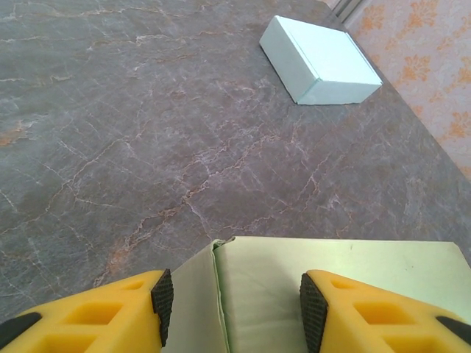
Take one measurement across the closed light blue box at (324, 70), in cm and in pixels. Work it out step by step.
Real span: about 14.0 cm
Endpoints: (286, 17), (347, 103)
Span in the image = sqrt((347 - 286)^2 + (103 - 17)^2) = 105 px
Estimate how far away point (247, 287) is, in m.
0.090
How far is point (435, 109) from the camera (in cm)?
53.9
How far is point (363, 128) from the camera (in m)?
0.402
